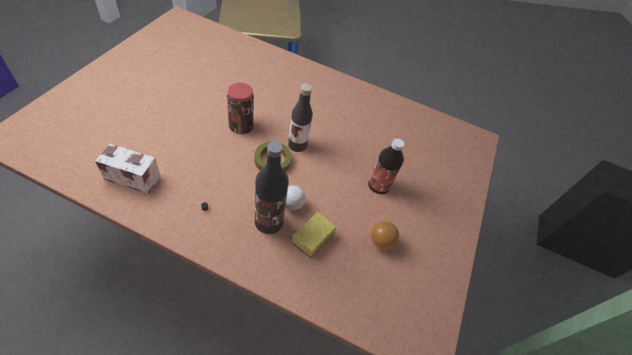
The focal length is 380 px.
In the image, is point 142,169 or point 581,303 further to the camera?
point 581,303

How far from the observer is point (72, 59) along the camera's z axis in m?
2.359

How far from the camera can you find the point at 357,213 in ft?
3.533

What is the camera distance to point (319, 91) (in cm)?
137.1

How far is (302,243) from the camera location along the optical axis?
3.133 feet

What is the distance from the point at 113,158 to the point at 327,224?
1.884ft

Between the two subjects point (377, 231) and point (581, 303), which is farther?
point (581, 303)

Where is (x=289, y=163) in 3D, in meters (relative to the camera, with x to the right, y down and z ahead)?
(-0.078, -0.040, 1.125)

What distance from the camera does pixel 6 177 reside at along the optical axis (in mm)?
1811

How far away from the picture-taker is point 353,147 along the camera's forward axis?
48.30 inches

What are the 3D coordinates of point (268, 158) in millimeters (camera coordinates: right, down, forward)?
(-99, -41, 799)

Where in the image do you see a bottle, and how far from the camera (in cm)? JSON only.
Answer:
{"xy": [301, 120], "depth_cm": 107.6}

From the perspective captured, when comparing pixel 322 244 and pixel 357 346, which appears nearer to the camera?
pixel 357 346

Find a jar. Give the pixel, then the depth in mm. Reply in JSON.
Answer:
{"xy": [240, 108], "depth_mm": 1101}

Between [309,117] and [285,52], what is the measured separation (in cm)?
52.2

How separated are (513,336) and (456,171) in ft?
3.113

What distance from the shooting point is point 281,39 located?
2.030 metres

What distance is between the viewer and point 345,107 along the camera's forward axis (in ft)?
4.389

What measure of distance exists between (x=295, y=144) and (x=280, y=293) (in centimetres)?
45.1

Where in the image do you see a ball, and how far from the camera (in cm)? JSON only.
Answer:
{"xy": [295, 198], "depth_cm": 100.5}
